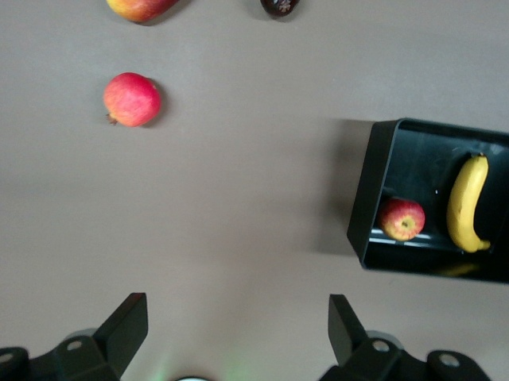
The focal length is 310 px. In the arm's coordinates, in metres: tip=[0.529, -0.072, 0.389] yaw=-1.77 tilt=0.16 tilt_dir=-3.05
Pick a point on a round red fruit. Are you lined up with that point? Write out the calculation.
Round red fruit: pixel (132, 99)
Spot straight below the gripper: (240, 176)
Offset right in the image ≈ -0.152 m
Offset up in the image ≈ 0.131 m
Image right, in the arm's axes = (cos(yaw), sin(yaw)) = (cos(-1.77), sin(-1.77)) = (-0.198, -0.980)
Image up, in the arm's axes = (-sin(yaw), cos(yaw)) = (0.980, -0.198)
Move = offset right × image right + offset up × image up = -0.152 × (-0.198, -0.980) + 0.131 × (0.980, -0.198) = (0.158, 0.123) m
Goal = tip + move = (0.529, -0.072) + (0.158, 0.123) = (0.687, 0.051) m
Distance to move = √(0.158² + 0.123²) = 0.200 m
Lined up (within 0.02 m)? 0.200 ≥ 0.02, so no
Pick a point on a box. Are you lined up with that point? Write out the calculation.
Box: pixel (371, 190)
Spot straight below the gripper: (240, 176)
Offset right in the image ≈ 0.209 m
Offset up in the image ≈ -0.017 m
Image right, in the arm's axes = (cos(yaw), sin(yaw)) = (cos(-1.77), sin(-1.77)) = (-0.198, -0.980)
Image up, in the arm's axes = (-sin(yaw), cos(yaw)) = (0.980, -0.198)
Move = offset right × image right + offset up × image up = 0.209 × (-0.198, -0.980) + (-0.017) × (0.980, -0.198) = (-0.058, -0.201) m
Goal = tip + move = (0.529, -0.072) + (-0.058, -0.201) = (0.471, -0.273) m
Distance to move = √((-0.058)² + (-0.201)²) = 0.209 m
Lined up (within 0.02 m)? 0.209 ≥ 0.02, so no
